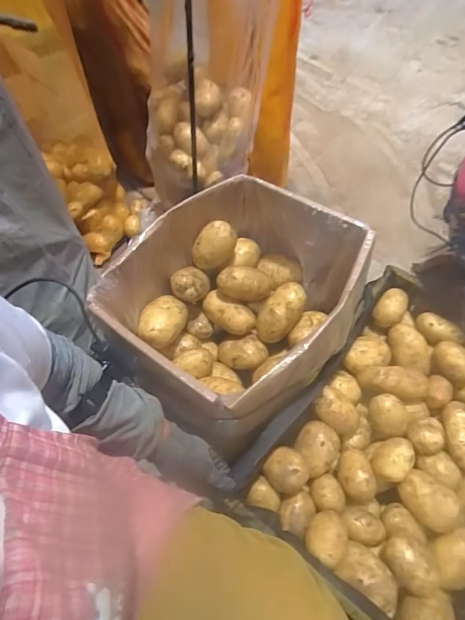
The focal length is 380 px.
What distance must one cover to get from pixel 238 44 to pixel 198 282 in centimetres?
48.3

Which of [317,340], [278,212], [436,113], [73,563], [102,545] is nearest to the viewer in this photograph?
[73,563]

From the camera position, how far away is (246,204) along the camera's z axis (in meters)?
0.838

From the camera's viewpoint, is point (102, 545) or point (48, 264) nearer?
point (102, 545)

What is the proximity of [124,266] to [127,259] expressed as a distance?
0.54 inches

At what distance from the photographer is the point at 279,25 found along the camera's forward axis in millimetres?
810

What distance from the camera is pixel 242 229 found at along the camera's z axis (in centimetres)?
92.8

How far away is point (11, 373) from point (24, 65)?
132.3cm

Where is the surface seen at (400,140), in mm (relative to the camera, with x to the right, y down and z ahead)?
(663, -673, 1493)

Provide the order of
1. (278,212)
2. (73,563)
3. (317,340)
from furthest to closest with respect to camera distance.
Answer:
(278,212) > (317,340) > (73,563)

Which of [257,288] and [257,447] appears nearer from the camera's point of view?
[257,447]

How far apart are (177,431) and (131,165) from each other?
97.2 cm

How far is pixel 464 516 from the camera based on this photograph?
0.612 meters

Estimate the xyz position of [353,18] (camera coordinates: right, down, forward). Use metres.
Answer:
(0.709, -1.706, 2.210)

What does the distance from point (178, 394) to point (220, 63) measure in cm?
75.0

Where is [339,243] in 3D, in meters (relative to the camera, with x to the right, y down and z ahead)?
(0.211, -0.132, 0.745)

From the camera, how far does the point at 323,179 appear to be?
4.320 ft

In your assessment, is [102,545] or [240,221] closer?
[102,545]

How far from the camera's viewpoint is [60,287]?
2.227ft

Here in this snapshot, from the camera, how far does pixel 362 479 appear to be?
2.080 feet

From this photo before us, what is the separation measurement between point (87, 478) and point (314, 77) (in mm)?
1855

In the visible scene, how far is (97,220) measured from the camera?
44.21 inches

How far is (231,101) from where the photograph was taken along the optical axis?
3.058ft
